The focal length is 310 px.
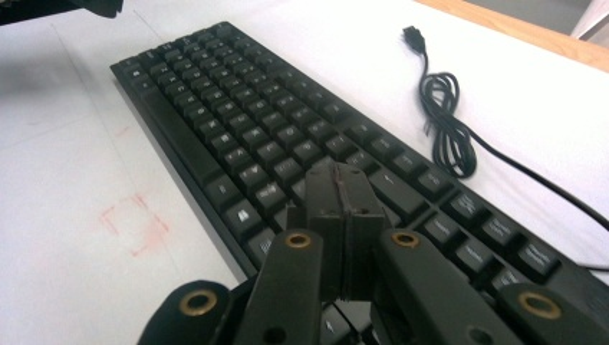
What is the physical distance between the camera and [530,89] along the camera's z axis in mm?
271

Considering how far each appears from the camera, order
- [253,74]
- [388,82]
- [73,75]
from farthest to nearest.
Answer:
[73,75] > [388,82] > [253,74]

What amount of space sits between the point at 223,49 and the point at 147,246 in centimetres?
19.2

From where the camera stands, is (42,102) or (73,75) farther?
(73,75)

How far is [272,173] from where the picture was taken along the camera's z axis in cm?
19.3

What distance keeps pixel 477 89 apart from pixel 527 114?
0.146 ft

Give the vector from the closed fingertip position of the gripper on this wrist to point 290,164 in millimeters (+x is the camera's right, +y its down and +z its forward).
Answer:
(-17, -11, 80)

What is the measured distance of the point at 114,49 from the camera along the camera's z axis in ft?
1.11

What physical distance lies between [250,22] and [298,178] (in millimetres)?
265

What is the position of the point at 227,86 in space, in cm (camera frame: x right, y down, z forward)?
(-6.1, -6.8, 25.0)

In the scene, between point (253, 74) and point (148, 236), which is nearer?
point (148, 236)

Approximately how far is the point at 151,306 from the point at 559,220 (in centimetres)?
23.5

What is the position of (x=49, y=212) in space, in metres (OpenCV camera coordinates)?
(-0.166, 0.026, 0.202)

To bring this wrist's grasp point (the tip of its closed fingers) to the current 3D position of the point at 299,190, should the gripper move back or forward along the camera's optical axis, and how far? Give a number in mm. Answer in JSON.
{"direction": "forward", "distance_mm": 67}

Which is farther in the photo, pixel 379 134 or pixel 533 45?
pixel 533 45

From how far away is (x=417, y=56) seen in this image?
311 mm

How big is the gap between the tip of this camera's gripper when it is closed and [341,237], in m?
0.04

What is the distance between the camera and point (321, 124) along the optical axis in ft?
0.70

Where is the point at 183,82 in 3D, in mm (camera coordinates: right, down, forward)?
(-103, -76, 264)

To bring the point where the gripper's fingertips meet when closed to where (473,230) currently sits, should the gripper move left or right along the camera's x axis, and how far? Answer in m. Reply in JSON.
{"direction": "right", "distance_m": 0.079}

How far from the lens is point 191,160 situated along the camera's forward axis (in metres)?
0.20

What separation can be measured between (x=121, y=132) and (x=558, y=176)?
0.32 meters

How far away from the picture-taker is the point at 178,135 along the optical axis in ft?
0.72

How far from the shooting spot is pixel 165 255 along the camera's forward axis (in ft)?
0.59

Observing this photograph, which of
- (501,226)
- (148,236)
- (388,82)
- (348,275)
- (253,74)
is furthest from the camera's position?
(388,82)

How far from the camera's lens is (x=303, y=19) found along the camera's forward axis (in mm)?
372

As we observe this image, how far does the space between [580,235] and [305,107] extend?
186 millimetres
